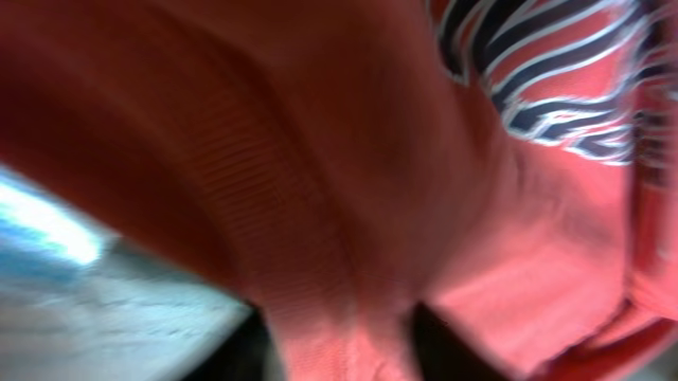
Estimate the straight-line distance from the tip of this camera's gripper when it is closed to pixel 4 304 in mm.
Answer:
74

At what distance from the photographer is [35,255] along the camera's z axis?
69mm

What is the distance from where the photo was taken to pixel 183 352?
9.4 cm

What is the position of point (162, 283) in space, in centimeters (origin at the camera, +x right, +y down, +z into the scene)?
(-4.3, 2.2, 8.2)

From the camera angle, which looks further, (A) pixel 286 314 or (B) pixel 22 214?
(A) pixel 286 314

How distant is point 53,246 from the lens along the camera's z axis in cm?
7.0

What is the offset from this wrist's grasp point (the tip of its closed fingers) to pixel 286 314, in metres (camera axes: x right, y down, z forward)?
(-0.015, 0.002, 0.003)

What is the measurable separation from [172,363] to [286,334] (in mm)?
32

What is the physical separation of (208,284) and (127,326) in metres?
0.02

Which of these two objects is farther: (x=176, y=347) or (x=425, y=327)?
(x=176, y=347)

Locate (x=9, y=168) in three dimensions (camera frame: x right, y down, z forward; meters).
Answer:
(-0.059, -0.004, 0.061)

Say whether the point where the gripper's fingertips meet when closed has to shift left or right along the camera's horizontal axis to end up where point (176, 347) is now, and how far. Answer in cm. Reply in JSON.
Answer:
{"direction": "left", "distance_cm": 4.4}

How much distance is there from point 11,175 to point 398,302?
10.4cm

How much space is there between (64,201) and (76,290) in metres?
0.02

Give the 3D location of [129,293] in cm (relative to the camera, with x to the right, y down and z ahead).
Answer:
(-5.0, 2.4, 8.1)

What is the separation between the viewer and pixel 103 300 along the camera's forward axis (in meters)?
0.08

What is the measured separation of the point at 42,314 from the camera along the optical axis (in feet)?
0.25

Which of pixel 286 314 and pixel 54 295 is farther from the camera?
pixel 286 314

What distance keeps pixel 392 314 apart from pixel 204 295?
0.199 ft

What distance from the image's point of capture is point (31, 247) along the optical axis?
68mm

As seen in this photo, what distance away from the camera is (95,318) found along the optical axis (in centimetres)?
8.1

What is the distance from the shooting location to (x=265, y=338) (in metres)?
0.07

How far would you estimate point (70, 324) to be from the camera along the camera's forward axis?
0.08 metres
